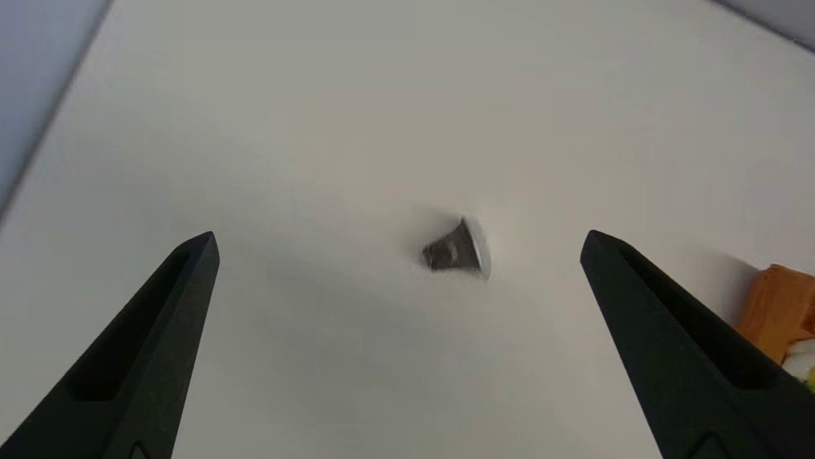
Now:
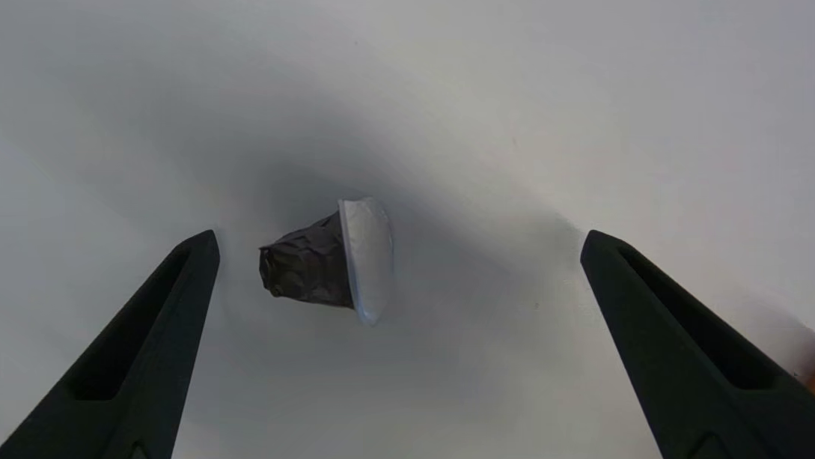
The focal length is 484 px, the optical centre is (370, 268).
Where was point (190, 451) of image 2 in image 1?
[388, 379]
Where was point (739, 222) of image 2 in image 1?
[681, 205]
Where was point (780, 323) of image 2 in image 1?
[725, 261]
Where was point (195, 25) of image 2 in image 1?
[374, 153]
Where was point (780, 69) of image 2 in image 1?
[678, 123]
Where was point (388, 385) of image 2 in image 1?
[496, 326]
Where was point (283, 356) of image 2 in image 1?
[434, 316]
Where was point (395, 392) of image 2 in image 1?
[500, 330]
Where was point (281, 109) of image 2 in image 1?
[419, 185]
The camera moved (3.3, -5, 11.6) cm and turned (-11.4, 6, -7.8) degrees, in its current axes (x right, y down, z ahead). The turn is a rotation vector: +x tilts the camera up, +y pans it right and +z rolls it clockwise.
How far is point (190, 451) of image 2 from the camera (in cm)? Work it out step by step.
Match in image 1: (388, 379)
Lens distortion: small
Without the rotation = (388, 379) rotated by (11.4, -6, 7.8) degrees = (329, 279)
Parallax in y = 279 - 451 = -172 px
Pixels from centre = 279 - 268 = 11 px
Depth = (focal length * move down - pixels from centre * move ahead) / parallax = (484 * (-5) - 11 * 11.6) / (-172) = (-2420 - 127.6) / (-172) = -2547.6 / (-172) = 14.8 cm
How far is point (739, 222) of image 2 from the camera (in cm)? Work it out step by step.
Match in image 1: (681, 205)
Lens distortion: small
Without the rotation = (681, 205) rotated by (11.4, -6, 7.8) degrees = (635, 150)
Parallax in x = 635 - 739 = -104 px
Pixels from centre = 635 - 370 = 265 px
Depth = (focal length * move right - pixels from centre * move ahead) / parallax = (484 * 3.3 - 265 * 11.6) / (-104) = (1597.2 - 3074) / (-104) = -1476.8 / (-104) = 14.2 cm
